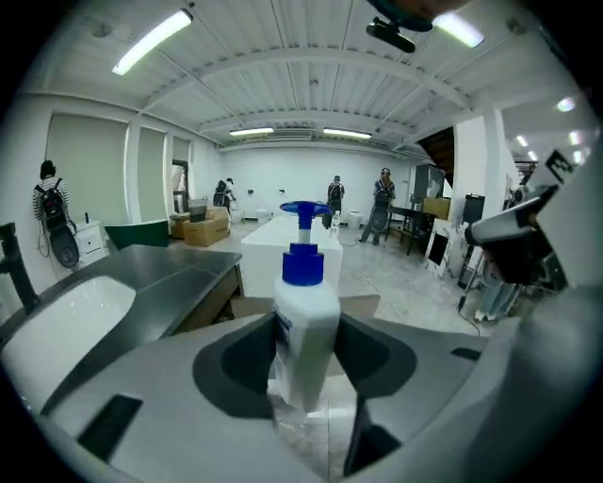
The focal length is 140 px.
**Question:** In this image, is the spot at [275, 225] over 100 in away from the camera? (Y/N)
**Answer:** N

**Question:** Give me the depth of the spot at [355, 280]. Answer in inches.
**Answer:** Roughly 64.1 in.

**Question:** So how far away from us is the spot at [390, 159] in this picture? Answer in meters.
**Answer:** Maybe 3.893 m.

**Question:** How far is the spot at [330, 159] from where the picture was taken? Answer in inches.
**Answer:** The spot at [330, 159] sits about 162.5 in away.

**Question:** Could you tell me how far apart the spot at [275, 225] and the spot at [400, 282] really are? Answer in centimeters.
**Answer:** About 167.7 cm, straight-line.

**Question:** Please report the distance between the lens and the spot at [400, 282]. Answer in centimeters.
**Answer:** It's roughly 153.9 cm from the lens.

